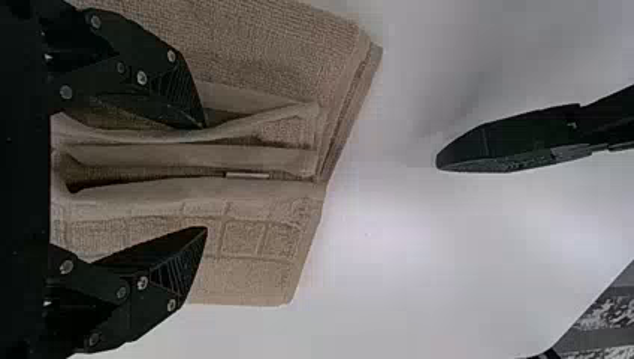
| distance camera to the surface at (579,272) | 18 inches |
| d(the surface at (141,211), the surface at (615,159)) | 18 inches |
| the surface at (615,159) depth value | 14 inches |
